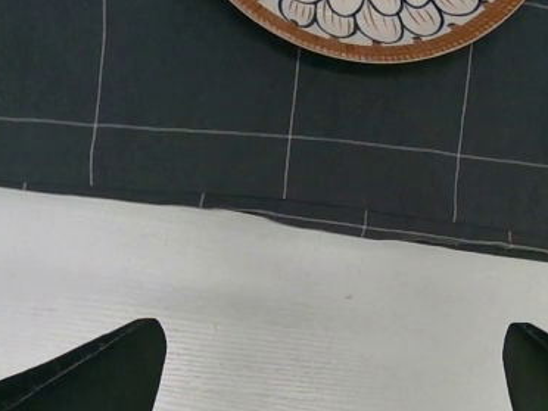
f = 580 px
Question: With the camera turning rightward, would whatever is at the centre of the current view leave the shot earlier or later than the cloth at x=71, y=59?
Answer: later

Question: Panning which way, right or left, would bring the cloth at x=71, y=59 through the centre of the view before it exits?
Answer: left

